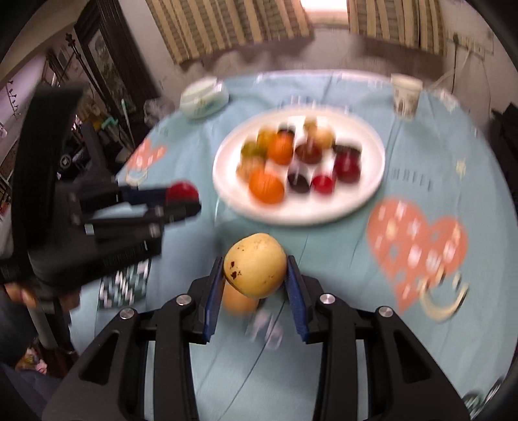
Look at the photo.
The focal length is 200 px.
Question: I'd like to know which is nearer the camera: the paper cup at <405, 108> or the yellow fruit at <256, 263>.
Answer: the yellow fruit

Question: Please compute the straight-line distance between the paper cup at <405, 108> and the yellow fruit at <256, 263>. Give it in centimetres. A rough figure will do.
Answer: 42 cm

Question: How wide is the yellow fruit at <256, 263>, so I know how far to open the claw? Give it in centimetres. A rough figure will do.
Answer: 3 cm

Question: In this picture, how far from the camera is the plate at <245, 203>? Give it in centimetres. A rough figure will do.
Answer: 25 cm

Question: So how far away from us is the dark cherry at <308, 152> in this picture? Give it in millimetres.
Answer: 256 mm

